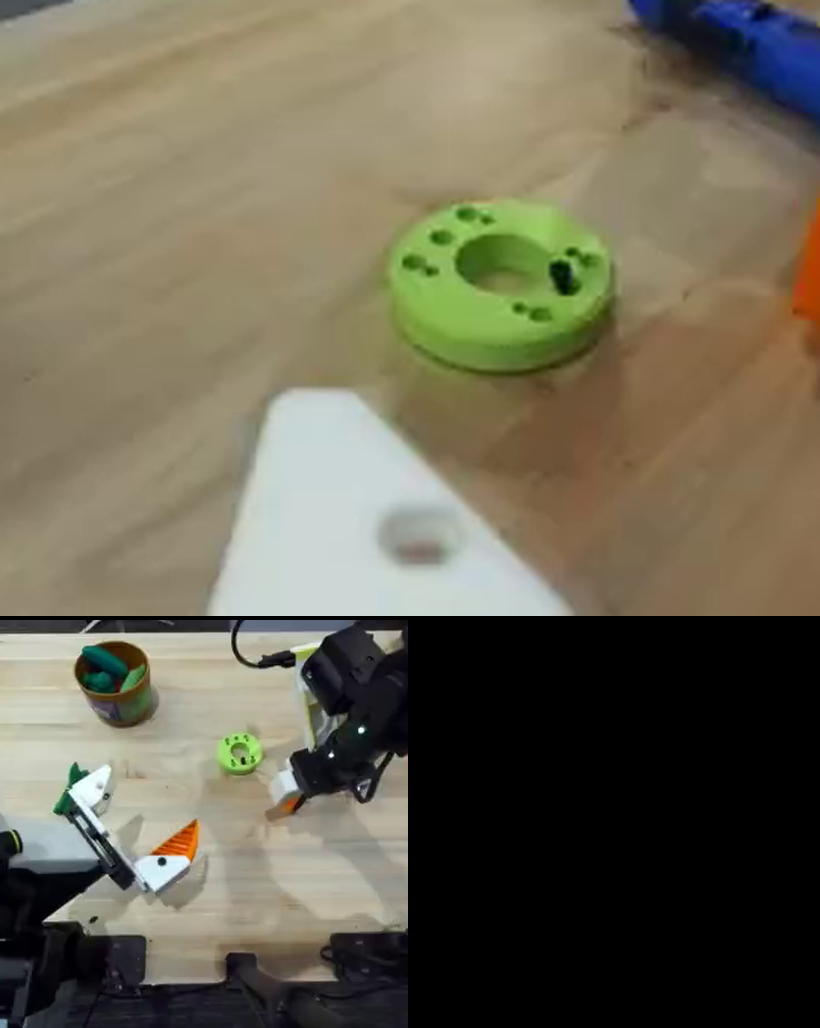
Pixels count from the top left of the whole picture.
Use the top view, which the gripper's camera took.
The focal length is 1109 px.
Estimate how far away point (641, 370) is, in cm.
42.2
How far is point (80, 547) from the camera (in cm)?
34.2
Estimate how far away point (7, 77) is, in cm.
56.3
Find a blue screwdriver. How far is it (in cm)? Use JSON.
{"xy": [785, 53], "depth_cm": 56.5}
